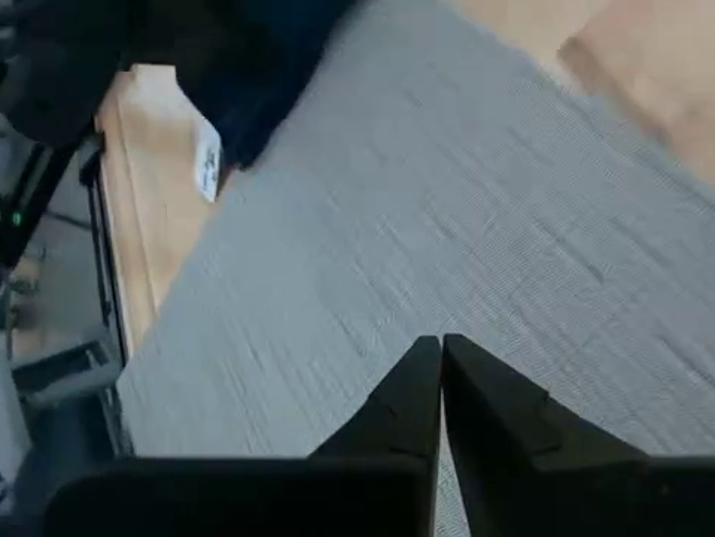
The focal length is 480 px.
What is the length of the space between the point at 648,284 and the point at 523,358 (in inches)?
1.89

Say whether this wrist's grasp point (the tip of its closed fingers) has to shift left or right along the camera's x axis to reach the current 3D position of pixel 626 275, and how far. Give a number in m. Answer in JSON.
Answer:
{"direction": "right", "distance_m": 0.066}

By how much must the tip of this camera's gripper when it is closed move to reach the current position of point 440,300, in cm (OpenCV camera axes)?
(1.5, -0.6, 8.7)

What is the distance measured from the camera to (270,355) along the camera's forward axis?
0.879ft

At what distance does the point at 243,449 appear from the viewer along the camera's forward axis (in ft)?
0.90

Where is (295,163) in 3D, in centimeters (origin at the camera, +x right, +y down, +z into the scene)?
(-3.4, -5.8, 27.2)

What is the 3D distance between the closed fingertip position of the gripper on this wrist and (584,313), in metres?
0.07

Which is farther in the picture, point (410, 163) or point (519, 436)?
point (410, 163)

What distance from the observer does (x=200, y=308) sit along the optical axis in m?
0.33

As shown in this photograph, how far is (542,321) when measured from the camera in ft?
0.54

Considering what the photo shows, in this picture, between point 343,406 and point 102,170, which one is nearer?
point 343,406

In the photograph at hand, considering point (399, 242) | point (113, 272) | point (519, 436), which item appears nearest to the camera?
point (519, 436)

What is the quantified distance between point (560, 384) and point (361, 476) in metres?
0.14

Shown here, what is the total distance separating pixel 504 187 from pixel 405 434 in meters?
0.14

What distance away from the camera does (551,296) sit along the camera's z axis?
16.3 centimetres

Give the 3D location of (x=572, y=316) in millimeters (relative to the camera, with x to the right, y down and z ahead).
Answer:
(72, 16, 156)

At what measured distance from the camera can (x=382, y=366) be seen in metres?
0.21

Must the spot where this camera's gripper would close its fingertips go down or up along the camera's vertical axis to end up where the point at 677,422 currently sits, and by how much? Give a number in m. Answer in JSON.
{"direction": "down", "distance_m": 0.025}

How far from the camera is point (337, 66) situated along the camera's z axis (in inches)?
10.11

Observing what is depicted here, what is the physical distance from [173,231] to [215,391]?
5.12 inches

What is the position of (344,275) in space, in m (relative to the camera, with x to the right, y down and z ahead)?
(-0.006, 0.003, 0.235)

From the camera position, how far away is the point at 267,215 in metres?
0.28

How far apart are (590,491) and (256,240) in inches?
10.34

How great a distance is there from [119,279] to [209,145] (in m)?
0.16

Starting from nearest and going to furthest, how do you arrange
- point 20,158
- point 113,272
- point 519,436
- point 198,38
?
point 519,436, point 198,38, point 113,272, point 20,158

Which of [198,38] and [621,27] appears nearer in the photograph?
[621,27]

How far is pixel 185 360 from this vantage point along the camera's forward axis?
333 mm
